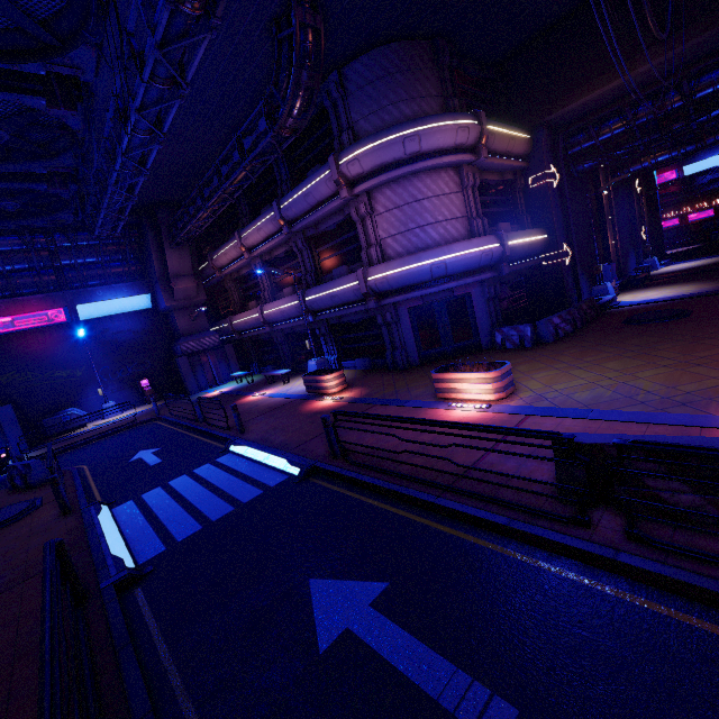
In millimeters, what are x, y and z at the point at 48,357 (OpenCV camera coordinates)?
(-20413, -111, 23625)

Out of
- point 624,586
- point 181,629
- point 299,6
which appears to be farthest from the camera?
point 299,6

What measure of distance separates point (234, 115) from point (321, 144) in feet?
13.1

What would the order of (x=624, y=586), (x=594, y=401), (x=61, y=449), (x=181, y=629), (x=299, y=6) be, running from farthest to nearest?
1. (x=61, y=449)
2. (x=299, y=6)
3. (x=594, y=401)
4. (x=181, y=629)
5. (x=624, y=586)

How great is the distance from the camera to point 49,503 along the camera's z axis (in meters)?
10.5

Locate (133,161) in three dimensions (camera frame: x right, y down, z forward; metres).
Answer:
(-7.82, -6.85, 12.41)

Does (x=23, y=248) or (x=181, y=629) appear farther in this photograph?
(x=23, y=248)

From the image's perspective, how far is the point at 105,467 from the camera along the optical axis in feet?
44.3

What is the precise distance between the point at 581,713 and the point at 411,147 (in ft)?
49.2

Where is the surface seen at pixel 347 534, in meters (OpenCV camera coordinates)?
(-0.19, 2.87, 5.91)

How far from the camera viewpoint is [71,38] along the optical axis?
9.28 m

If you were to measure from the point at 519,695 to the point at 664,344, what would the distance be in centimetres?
1107

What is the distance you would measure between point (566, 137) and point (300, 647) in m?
23.9

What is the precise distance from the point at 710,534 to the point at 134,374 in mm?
30727

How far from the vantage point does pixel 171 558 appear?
6504 mm

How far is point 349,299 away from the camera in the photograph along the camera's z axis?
16.6 meters

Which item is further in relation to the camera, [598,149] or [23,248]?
[23,248]

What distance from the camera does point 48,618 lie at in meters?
3.40

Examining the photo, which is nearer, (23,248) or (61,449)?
(61,449)

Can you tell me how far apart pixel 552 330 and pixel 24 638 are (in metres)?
16.2

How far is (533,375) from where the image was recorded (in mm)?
10742

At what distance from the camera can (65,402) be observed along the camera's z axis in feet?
78.9

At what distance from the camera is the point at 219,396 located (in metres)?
22.0
